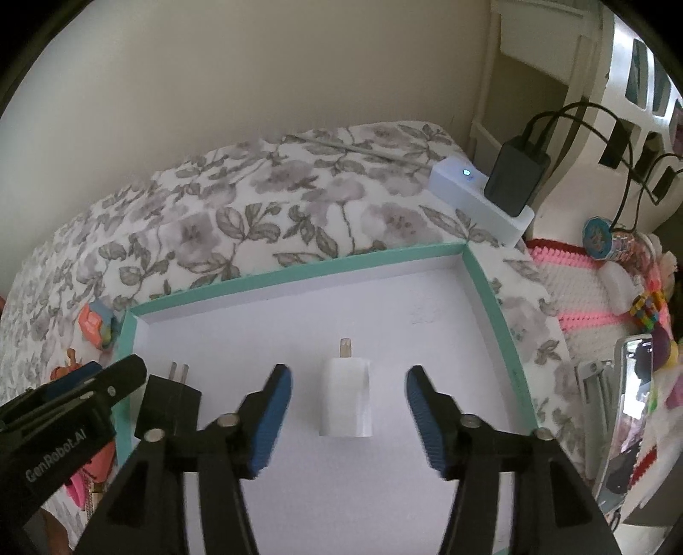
Input: Guess how far the white power strip seen at (478, 192) is from the lens.
Options: 20.0 in | 8.6 in | 13.1 in
Output: 8.6 in
Input: Give the depth of the white wall charger seen at (346, 397) relative to the camera.
Options: 2.5 in | 0.7 in | 4.9 in | 1.3 in
Output: 4.9 in
Input: What's the distance from my viewpoint to the black charger seen at (168, 401)?
Options: 5.4 in | 2.7 in
Output: 5.4 in
Input: How far does pixel (295, 320) lie from the point of view of this shot?
Options: 11.6 in | 18.0 in | 7.5 in
Output: 7.5 in
Input: Camera-wise, pixel (412, 89) or pixel (359, 284), which is closer?
Options: pixel (412, 89) | pixel (359, 284)
Output: pixel (359, 284)
